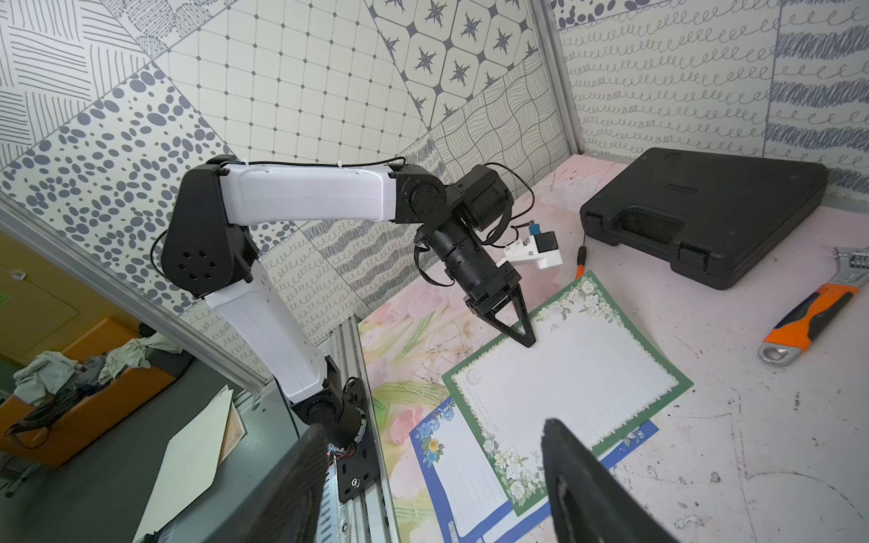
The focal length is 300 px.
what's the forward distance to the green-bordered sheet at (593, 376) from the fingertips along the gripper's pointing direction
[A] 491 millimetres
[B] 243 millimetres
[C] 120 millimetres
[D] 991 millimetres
[B]
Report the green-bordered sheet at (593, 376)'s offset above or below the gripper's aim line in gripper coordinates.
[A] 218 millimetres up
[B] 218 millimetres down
[B]
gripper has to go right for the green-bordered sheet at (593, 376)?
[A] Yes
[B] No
[A]
